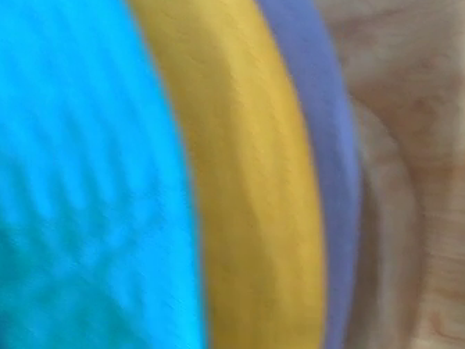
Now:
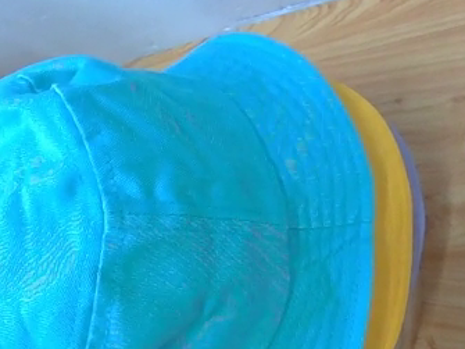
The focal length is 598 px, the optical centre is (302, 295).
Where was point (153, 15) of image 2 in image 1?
out of view
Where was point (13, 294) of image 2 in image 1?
out of view
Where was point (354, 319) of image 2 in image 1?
out of view
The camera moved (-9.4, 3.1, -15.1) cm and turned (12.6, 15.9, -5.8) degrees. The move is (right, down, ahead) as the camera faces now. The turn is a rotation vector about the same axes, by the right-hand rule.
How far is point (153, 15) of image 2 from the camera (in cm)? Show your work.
In image 1: out of view, so can't triangulate
Depth ≈ 51.1 cm
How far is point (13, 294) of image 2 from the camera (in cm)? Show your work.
In image 1: out of view, so can't triangulate
Depth ≈ 20.3 cm
